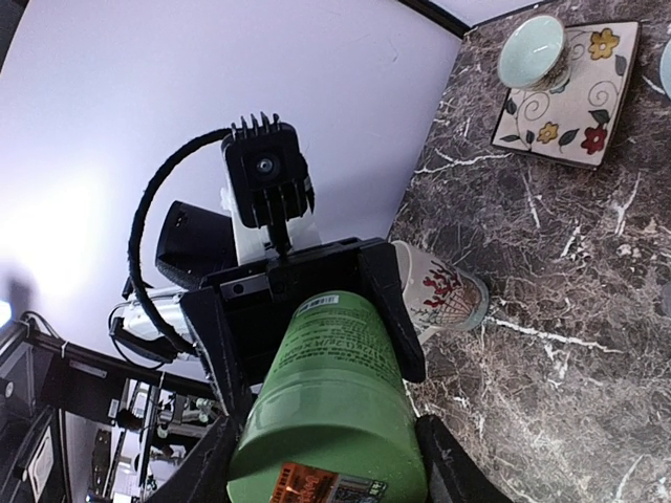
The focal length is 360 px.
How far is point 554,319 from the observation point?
1.072 ft

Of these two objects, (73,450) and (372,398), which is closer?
(372,398)

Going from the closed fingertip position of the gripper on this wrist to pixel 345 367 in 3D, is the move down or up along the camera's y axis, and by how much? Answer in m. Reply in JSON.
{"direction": "up", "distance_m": 0.022}

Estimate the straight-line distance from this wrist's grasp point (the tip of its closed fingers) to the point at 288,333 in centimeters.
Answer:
4.5

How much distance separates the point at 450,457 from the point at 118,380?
1.03 m

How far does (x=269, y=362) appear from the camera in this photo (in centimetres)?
19.8

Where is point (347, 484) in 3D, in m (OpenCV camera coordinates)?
(0.005, 0.053, 0.070)

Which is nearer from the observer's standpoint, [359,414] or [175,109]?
[359,414]

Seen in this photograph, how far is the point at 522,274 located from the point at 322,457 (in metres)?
0.40

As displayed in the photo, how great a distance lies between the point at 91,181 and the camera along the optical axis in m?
0.61

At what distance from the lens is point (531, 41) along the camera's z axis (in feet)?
1.24

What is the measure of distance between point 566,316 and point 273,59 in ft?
2.15

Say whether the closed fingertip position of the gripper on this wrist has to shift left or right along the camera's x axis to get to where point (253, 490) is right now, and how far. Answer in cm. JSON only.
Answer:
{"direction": "left", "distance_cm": 1.8}

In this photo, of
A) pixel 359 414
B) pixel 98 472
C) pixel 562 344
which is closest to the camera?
pixel 359 414

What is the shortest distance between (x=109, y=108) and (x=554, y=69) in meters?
0.74

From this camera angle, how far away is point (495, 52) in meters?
0.54

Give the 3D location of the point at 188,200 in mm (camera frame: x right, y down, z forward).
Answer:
(-271, -102, 671)

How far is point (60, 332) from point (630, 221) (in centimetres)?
102.7

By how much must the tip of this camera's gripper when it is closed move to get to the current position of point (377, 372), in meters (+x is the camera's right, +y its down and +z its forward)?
(0.014, -0.019, 0.001)

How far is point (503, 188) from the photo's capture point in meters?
0.46

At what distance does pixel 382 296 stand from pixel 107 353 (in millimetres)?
794

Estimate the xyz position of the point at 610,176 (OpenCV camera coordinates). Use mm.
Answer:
(305, -81, 295)

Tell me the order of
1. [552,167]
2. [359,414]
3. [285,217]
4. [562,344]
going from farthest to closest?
1. [552,167]
2. [562,344]
3. [285,217]
4. [359,414]

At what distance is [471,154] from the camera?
54.7 centimetres

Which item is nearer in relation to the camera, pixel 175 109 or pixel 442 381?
pixel 442 381

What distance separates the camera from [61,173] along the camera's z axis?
584mm

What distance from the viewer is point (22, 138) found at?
1.756ft
